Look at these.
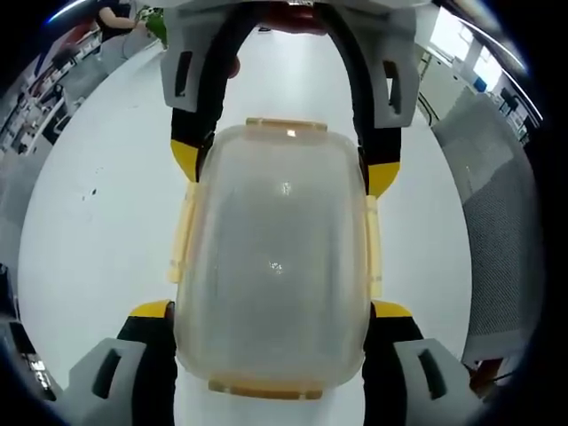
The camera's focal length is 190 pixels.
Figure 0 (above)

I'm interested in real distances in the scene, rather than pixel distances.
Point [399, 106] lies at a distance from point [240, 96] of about 25.3 centimeters.
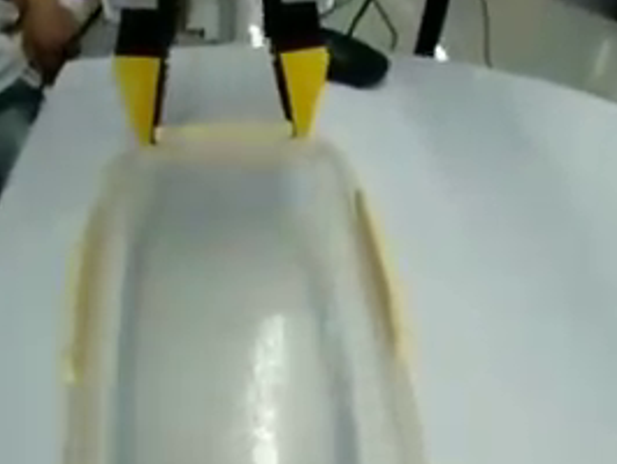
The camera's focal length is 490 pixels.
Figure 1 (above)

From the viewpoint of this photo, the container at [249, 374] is 18.6 centimeters away.
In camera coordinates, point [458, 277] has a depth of 28.9 centimeters.
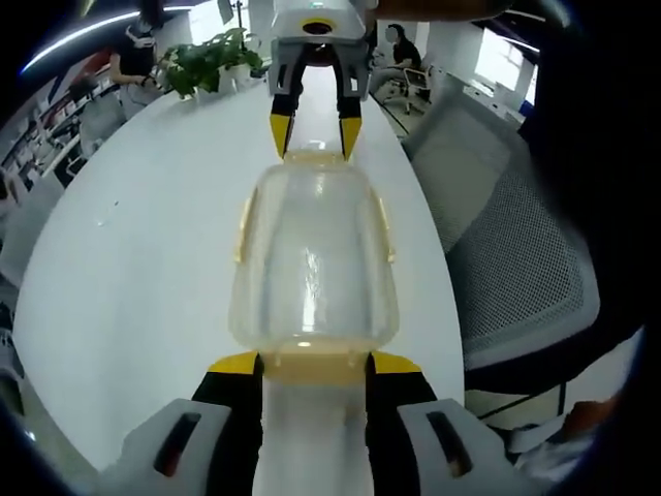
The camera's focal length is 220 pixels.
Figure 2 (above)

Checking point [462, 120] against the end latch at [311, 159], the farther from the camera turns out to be point [462, 120].
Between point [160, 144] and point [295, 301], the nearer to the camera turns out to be point [295, 301].
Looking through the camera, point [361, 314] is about 18.4 centimeters away.
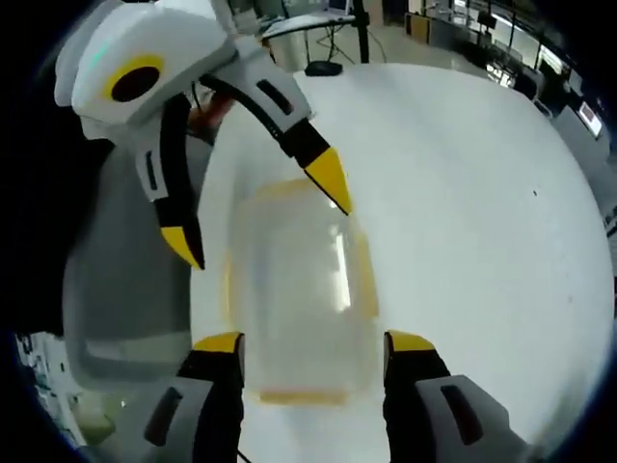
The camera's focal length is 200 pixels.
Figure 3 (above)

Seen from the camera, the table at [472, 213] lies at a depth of 20.5 centimeters.
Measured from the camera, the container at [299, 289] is 21.2 centimeters away.
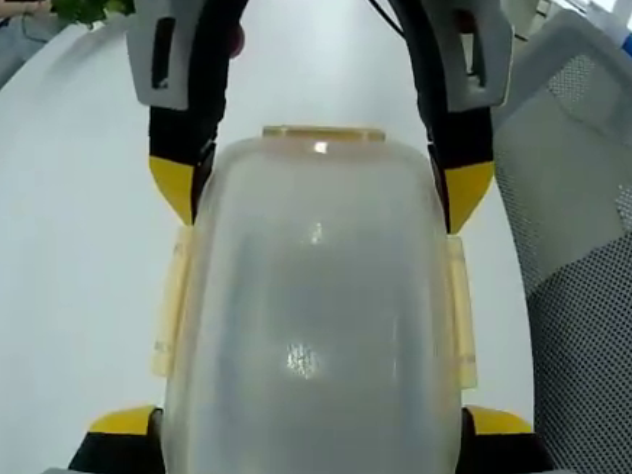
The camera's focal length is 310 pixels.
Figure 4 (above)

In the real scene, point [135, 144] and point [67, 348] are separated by 19.3 centimeters, point to point.
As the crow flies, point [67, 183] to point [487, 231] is 38.6 centimeters.
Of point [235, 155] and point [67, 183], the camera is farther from point [67, 183].
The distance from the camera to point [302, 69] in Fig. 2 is 16.6 centimeters.
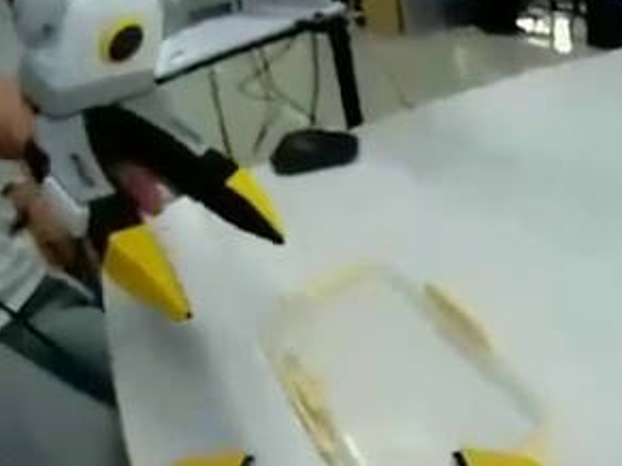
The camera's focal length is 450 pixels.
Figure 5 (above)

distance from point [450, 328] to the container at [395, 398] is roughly 6.1 centimeters
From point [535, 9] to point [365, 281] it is 496.3 centimeters.
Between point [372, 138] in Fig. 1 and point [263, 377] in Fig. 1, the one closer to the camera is point [263, 377] in Fig. 1.
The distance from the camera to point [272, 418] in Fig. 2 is 15.2 centimeters.
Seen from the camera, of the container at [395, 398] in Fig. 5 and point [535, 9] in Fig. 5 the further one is point [535, 9] in Fig. 5.
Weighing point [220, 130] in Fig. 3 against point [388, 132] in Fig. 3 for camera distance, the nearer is point [388, 132] in Fig. 3.
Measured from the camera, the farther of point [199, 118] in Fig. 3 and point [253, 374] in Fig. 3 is point [253, 374] in Fig. 3.
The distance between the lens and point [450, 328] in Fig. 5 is 26.6 centimeters.
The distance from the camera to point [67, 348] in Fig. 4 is 15.9 centimeters.
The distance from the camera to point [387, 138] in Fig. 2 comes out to 40.7 centimeters.
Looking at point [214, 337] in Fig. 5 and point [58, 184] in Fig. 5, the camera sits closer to point [58, 184] in Fig. 5.
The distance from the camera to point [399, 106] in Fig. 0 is 6.3 centimeters.
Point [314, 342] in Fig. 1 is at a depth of 19.7 centimeters.
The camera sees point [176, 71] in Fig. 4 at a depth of 8.6 centimeters.
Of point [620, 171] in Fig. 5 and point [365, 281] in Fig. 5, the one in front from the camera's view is point [365, 281] in Fig. 5.
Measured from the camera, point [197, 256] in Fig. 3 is 14.7 centimeters away.
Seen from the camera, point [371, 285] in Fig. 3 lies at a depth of 20.0 centimeters.
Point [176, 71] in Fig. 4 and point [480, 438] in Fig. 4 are 15.5 centimeters apart.
